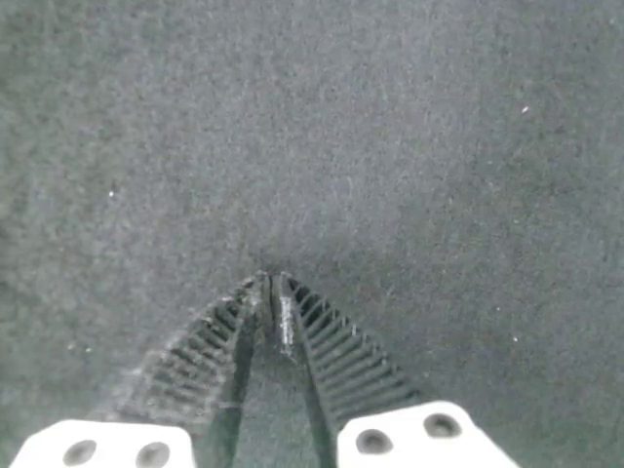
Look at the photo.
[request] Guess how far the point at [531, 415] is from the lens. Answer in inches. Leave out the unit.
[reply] 5.5
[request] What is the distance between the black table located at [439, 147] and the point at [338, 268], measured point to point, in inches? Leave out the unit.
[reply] 1.8
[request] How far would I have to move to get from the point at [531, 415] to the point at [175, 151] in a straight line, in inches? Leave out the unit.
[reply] 5.2
